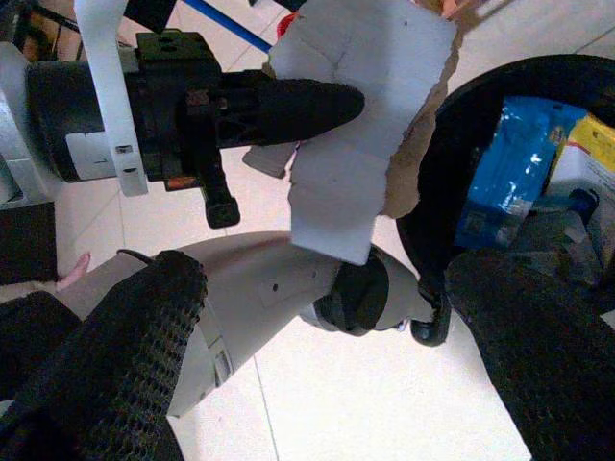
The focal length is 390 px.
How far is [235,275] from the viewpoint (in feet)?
0.822

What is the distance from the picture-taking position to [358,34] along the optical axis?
20.9 centimetres

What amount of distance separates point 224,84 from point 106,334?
0.133m

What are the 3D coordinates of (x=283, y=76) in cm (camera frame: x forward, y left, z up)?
(20.5, 1.3, 7.9)

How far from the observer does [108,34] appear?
13.3cm

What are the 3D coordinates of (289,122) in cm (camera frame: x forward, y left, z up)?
(18.3, 0.9, 4.9)

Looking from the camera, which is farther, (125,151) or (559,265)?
(559,265)

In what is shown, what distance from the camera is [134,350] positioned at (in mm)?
67

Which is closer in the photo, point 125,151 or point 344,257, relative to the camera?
point 125,151

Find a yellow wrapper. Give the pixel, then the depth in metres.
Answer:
[591,153], 0.436 metres

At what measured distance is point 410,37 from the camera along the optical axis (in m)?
0.210

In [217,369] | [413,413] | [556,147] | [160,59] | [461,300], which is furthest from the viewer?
[413,413]

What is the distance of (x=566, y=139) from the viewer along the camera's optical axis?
0.448 meters

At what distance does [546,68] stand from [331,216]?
1.118 ft

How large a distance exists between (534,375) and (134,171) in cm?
16.2

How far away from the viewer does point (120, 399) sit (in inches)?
2.45

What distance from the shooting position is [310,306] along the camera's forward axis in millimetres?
352
